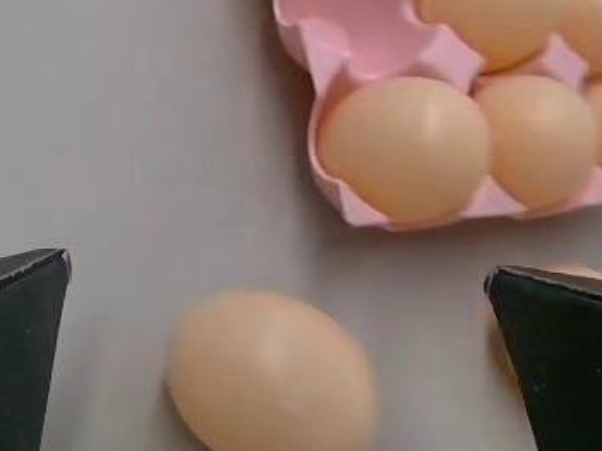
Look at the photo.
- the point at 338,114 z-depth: 18.4 centimetres
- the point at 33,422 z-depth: 8.1 centimetres
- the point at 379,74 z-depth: 20.4 centimetres
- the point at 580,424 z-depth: 8.2 centimetres
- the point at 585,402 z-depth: 8.1 centimetres
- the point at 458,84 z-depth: 20.4 centimetres
